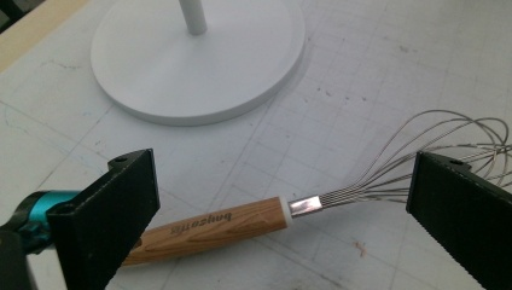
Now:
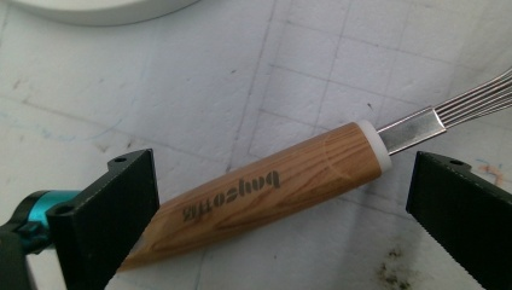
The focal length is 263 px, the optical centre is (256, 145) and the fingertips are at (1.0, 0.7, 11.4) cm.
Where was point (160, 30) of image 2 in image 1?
[188, 133]
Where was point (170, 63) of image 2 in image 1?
[189, 150]
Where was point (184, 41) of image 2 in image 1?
[199, 141]
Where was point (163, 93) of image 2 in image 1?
[180, 165]
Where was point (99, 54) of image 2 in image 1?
[150, 137]
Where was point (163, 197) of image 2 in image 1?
[159, 224]
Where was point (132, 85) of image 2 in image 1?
[163, 157]
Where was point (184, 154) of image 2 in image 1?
[181, 201]
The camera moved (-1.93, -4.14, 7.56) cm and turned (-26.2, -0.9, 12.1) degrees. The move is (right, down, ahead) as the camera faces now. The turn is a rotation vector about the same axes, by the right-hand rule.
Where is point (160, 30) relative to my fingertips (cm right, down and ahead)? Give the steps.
Same point in image 1: (188, 133)
Lens distortion: small
With the camera's turn undone = (188, 133) rotated by (26.2, 0.9, -12.1) degrees = (169, 19)
Parallax in y = 19 − 30 = -11 px
Pixels from centre = 19 − 145 = -126 px
Depth = (focal length × move down − pixels from centre × move ahead) / parallax = (263 × (-4.14) − (-126) × 7.56) / (-11) = (-1088.82 − (-952.56)) / (-11) = -136.26 / (-11) = 12.4 cm
Right of the camera = (x − centre x) × depth / focal length = (160 − 256) × 12.4 / 263 = -4.5 cm
Down from the camera = (y − centre y) × depth / focal length = (30 − 145) × 12.4 / 263 = -5.4 cm
From the fingertips = (right, down, depth) − fingertips = (-4.5, -5.4, 12.4) − (1.0, 0.7, 11.4) = (-5.5, -6.1, 1.0) cm
If I closed now, would that point be between the fingertips? no
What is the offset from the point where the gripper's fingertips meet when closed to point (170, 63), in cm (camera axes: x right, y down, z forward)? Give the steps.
Same point in image 1: (189, 150)
Lens distortion: small
With the camera's turn undone = (189, 150) rotated by (26.2, 0.9, -12.1) degrees = (177, 39)
Parallax in y = 39 − 63 = -24 px
Pixels from centre = 39 − 145 = -106 px
Depth = (focal length × move down − pixels from centre × move ahead) / parallax = (263 × (-4.14) − (-106) × 7.56) / (-24) = (-1088.82 − (-801.36)) / (-24) = -287.46 / (-24) = 12.0 cm
Right of the camera = (x − centre x) × depth / focal length = (170 − 256) × 12.0 / 263 = -3.9 cm
Down from the camera = (y − centre y) × depth / focal length = (63 − 145) × 12.0 / 263 = -3.7 cm
From the fingertips = (right, down, depth) − fingertips = (-3.9, -3.7, 12.0) − (1.0, 0.7, 11.4) = (-4.9, -4.4, 0.6) cm
If I closed now, would that point be between the fingertips? no
